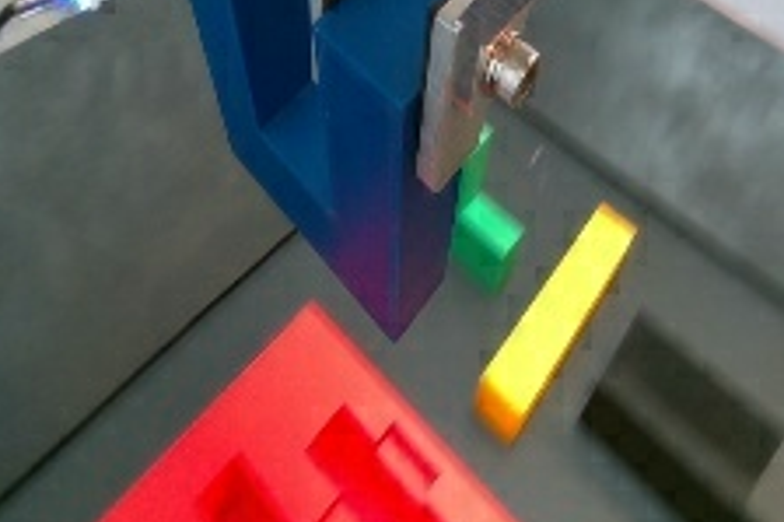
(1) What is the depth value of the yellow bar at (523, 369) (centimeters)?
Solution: 42.5 cm
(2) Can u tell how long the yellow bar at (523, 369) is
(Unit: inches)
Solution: 8.2 in
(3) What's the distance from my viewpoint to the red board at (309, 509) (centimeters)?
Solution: 34.1 cm
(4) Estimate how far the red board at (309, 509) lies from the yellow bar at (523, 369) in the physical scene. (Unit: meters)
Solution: 0.185 m
